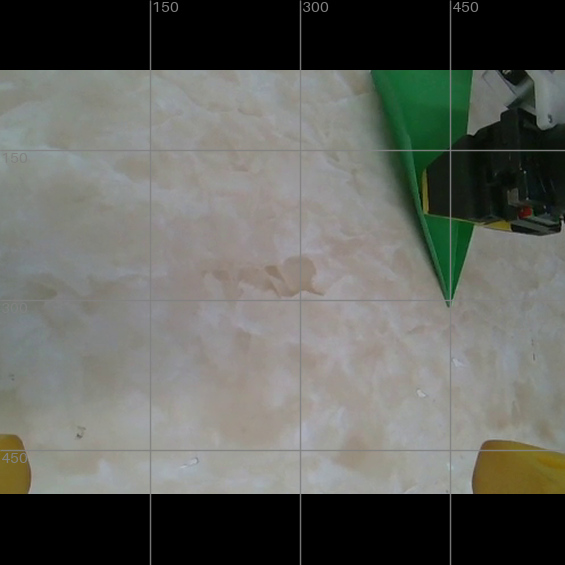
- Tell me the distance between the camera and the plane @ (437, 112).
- 37.9 centimeters
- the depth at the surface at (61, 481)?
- 18.3 centimeters
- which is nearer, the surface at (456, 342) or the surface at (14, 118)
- the surface at (14, 118)
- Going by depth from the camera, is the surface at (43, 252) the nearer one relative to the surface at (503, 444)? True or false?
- false
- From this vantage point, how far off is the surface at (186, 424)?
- 22.2 centimeters
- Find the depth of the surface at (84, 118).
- 23.6 centimeters
